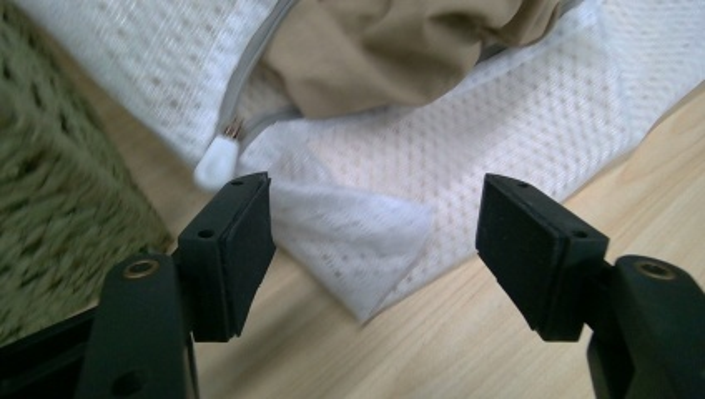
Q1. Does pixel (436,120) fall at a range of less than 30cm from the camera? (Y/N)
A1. Y

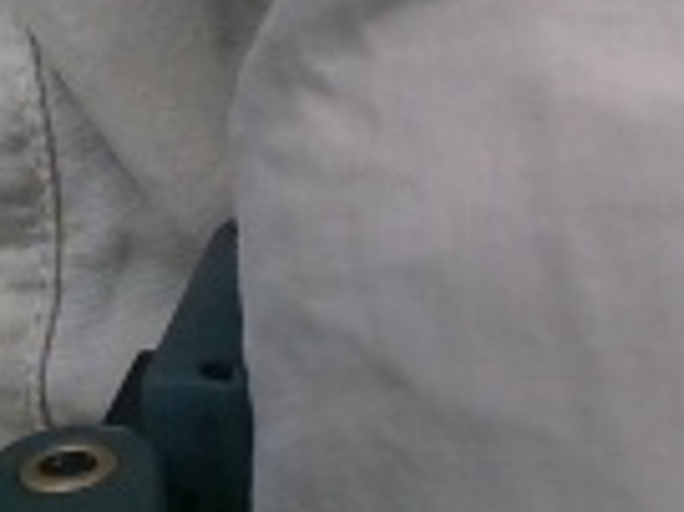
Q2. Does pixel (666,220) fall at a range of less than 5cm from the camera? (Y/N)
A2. N

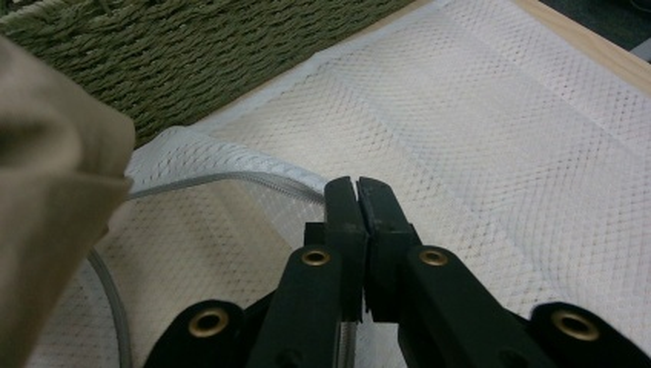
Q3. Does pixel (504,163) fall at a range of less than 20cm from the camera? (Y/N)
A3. N

